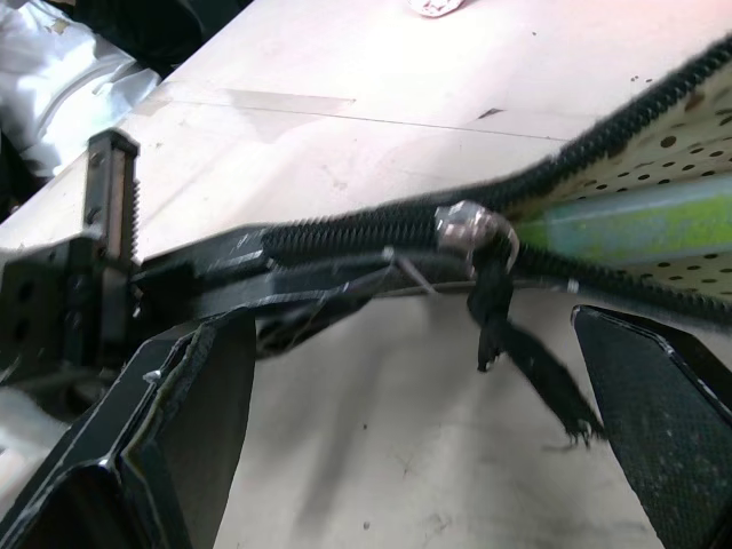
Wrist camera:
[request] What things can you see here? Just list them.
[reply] Zippered pouch, metal zipper pull, dark cord, green object, gripper fingers, black mechanical-looking part, pale tabletop, whitish plastic-like item
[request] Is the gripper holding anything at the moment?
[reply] No, the two dark fingers at the edges of the photo look open, with nothing clearly gripped between them.
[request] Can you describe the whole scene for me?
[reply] A close-up view shows a partly open zippered pouch lying on a pale, marked tabletop, with a dark cord tied to its metal zipper pull and something green visible inside. Dark gripper fingers come in from the lower left and lower right, and a black mechanical-looking part sits at the left. A shiny whitish plastic-like item is in the top left corner.
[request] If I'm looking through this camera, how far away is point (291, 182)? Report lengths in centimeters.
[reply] Estimated at 30.2cm.
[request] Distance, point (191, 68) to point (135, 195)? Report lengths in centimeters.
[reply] Around 45.6cm, point to point.
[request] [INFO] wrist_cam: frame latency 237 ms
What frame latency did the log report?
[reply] The log reported a frame latency of 237 ms.
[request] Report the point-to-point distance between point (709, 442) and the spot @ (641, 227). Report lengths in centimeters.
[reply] About 5.1cm.
